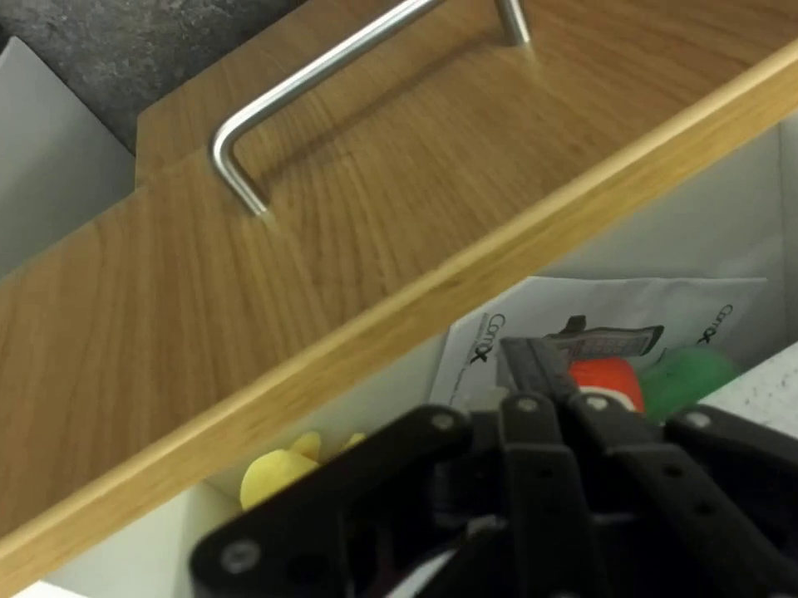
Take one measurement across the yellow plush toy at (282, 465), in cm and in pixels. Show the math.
True span ~ 4.8 cm
Opposite edges: (240, 490), (320, 444)
Span in the image = sqrt((320 - 240)**2 + (490 - 444)**2) = 92 px
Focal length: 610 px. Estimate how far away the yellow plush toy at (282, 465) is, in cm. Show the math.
Depth = focal length * true span / span in the image = 610 * 4.8 / 92 = 31.8 cm
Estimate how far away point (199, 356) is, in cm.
16.3
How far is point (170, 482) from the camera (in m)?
0.152
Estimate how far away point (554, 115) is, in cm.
16.0
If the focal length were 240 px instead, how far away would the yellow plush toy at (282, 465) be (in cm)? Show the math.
Depth = focal length * true span / span in the image = 240 * 4.8 / 92 = 12.5 cm
